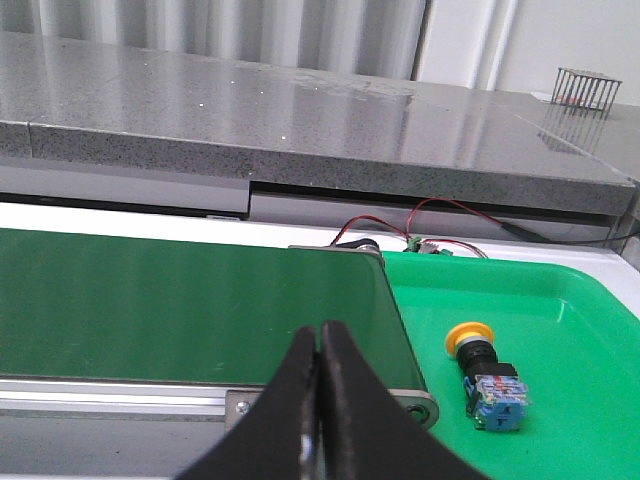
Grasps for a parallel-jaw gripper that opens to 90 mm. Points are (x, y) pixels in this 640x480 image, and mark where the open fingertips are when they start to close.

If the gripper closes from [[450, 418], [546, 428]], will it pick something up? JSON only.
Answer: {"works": true}

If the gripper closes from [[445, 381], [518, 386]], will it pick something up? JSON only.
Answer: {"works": true}

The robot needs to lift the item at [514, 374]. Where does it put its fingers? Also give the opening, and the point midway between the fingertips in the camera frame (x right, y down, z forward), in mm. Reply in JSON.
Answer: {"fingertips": [[439, 377], [536, 400]], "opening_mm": 69, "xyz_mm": [124, 117, 361]}

